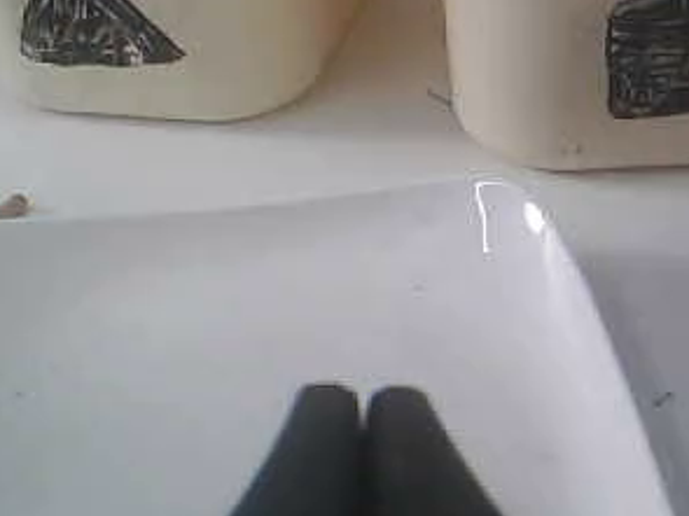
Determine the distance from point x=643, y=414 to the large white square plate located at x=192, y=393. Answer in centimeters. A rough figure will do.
Roughly 13 cm in a straight line.
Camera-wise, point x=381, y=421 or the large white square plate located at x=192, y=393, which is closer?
Point x=381, y=421, by the look of it.
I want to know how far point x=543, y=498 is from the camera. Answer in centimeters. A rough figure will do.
About 30 cm from the camera.
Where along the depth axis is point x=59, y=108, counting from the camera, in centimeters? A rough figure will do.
Roughly 46 cm from the viewpoint.
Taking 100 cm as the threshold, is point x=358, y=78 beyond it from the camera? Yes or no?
No.
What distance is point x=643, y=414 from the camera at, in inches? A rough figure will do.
It's 13 in away.
